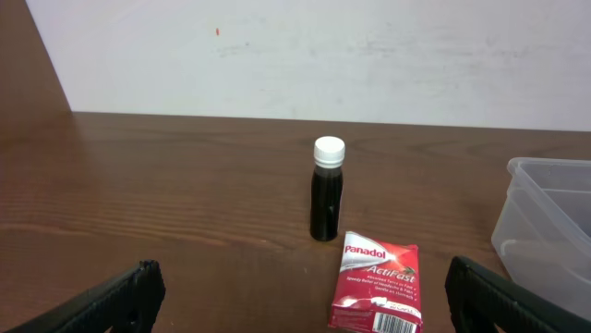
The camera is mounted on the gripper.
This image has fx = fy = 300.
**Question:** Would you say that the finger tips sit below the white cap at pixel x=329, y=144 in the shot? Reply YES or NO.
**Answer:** YES

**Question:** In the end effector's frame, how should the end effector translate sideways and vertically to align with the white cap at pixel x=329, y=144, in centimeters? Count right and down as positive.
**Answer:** +3.1, +3.6

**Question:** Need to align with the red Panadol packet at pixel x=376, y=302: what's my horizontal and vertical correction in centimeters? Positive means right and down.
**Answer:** +6.2, +12.4

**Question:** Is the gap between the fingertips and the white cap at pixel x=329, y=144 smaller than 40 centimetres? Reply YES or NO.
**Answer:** YES

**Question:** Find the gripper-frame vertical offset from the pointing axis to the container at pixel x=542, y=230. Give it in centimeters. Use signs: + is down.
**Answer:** +8.6

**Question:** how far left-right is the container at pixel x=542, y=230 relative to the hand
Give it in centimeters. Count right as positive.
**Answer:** +20.7

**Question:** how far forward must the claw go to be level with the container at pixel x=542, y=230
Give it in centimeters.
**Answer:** 13.1

